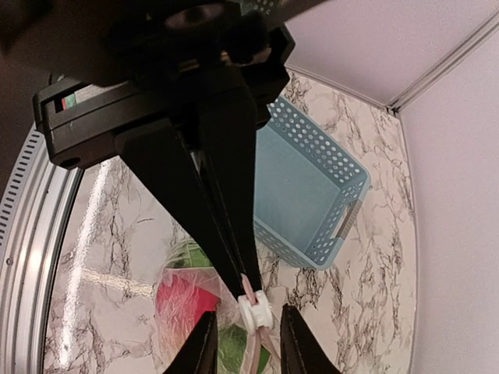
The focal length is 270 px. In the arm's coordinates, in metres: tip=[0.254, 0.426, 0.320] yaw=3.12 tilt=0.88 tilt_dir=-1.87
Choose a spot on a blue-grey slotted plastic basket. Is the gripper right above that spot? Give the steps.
Blue-grey slotted plastic basket: at (310, 183)
Where the gripper would land: (246, 320)
Offset right in the picture ≈ 0.232 m
Offset up in the picture ≈ 0.201 m
Picture right, in the arm's axes = (cos(yaw), sin(yaw)) = (cos(3.12), sin(3.12)) = (-1.000, 0.022)
Picture up, in the arm's axes = (-sin(yaw), cos(yaw)) = (-0.022, -1.000)
Move = offset right × picture right + offset up × picture up = 0.232 × (-1.000, 0.022) + 0.201 × (-0.022, -1.000) = (-0.236, -0.196) m
Goal = tip + move = (0.254, 0.426) + (-0.236, -0.196) = (0.018, 0.230) m
Distance to move = √((-0.236)² + (-0.196)²) = 0.307 m
Lined up (within 0.02 m)? 0.307 ≥ 0.02, so no
